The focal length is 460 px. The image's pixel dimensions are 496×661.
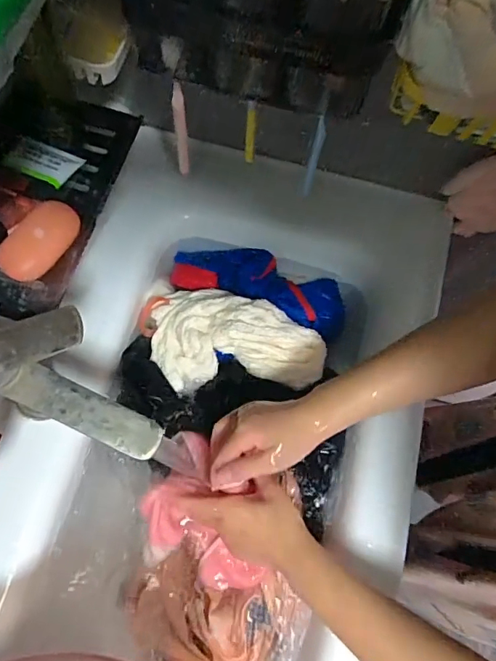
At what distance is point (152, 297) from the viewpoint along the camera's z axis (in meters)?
0.625

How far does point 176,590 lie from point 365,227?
1.728 ft

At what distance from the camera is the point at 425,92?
1.237 ft

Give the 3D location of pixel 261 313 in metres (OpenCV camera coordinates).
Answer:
(0.016, -0.019, 0.557)

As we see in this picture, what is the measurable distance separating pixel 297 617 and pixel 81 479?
0.294 metres

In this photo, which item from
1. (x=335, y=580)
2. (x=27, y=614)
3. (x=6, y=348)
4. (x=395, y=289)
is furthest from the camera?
(x=395, y=289)

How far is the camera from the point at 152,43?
402 mm

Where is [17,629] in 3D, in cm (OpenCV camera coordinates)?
(-24.0, 31.3, 45.7)

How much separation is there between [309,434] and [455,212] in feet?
1.284

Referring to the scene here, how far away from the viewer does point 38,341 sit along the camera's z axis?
0.350 m

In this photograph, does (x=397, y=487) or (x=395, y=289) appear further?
(x=395, y=289)

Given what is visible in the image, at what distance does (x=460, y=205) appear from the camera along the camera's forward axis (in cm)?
61.4

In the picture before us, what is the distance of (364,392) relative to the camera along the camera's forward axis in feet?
1.433

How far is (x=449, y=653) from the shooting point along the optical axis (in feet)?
1.146

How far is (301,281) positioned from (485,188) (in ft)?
0.831

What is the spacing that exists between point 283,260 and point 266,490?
1.062 ft

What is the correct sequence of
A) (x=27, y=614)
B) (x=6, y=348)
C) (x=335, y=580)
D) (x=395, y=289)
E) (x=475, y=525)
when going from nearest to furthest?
1. (x=6, y=348)
2. (x=335, y=580)
3. (x=27, y=614)
4. (x=475, y=525)
5. (x=395, y=289)

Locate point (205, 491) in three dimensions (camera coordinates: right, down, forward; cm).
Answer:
(-4.5, 17.1, 47.4)

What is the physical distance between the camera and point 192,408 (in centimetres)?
56.8

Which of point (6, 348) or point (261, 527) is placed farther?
point (261, 527)

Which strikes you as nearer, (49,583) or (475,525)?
(49,583)

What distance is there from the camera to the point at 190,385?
0.575 metres

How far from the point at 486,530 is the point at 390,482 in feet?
0.417
